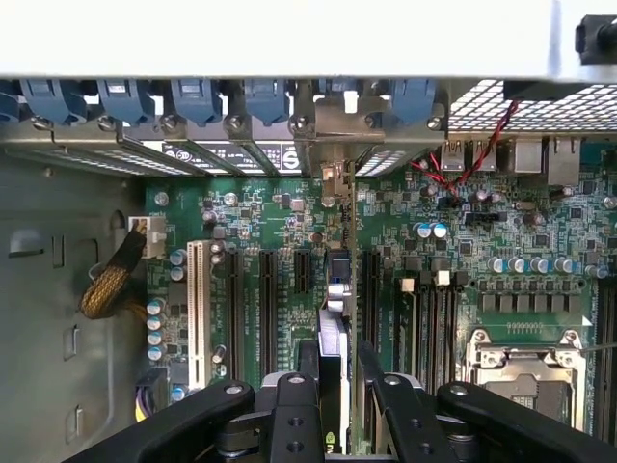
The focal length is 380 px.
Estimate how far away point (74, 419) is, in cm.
17.4
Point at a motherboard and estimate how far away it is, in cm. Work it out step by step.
Pixel: (478, 275)
Edges: (148, 287), (598, 287)
Span in the image = 598 − 148 = 450 px
True span ≈ 27.2 cm
Depth = focal length × true span / span in the image = 380 × 27.2 / 450 = 23.0 cm
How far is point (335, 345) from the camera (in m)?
0.151
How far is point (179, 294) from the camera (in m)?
0.223
